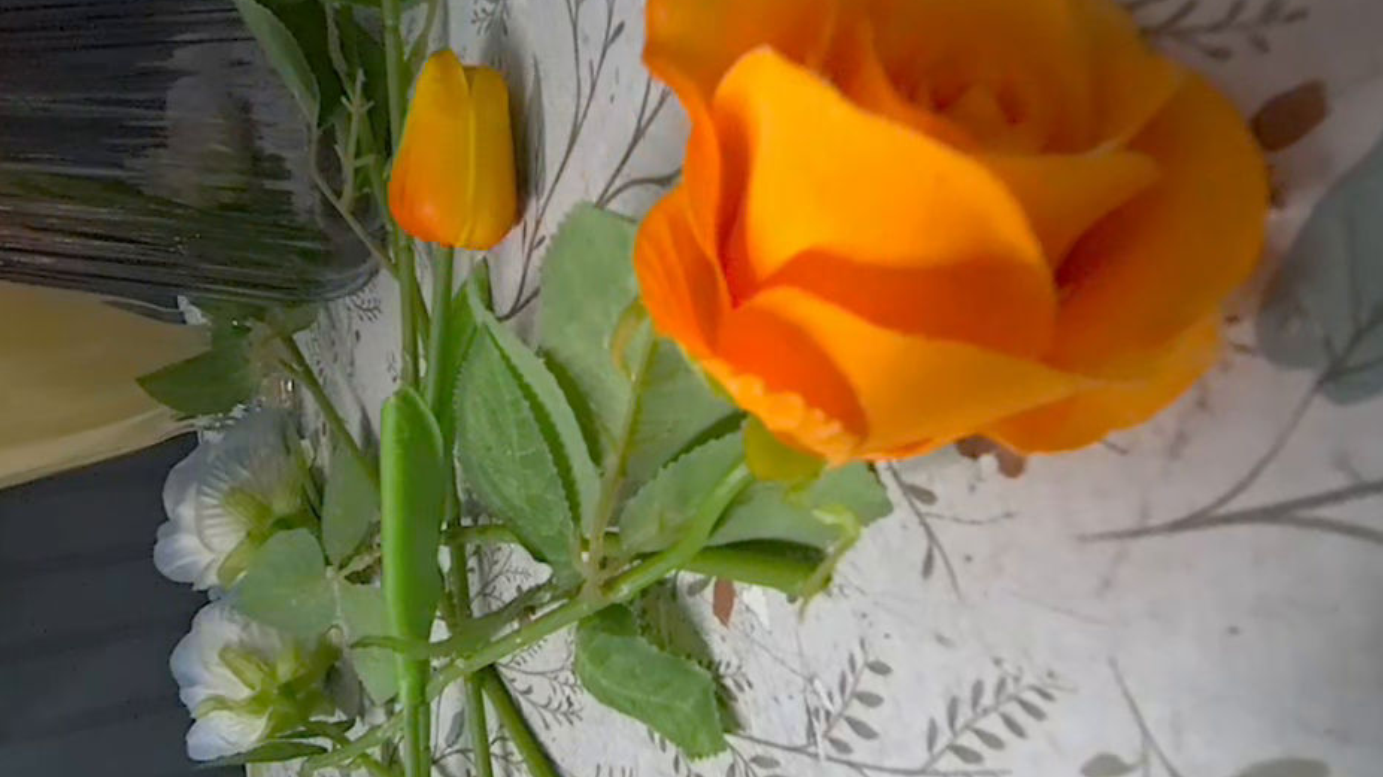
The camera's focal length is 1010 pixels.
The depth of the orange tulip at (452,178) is 25 cm.
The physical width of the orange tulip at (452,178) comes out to 3 cm.
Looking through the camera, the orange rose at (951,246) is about 10 cm away.
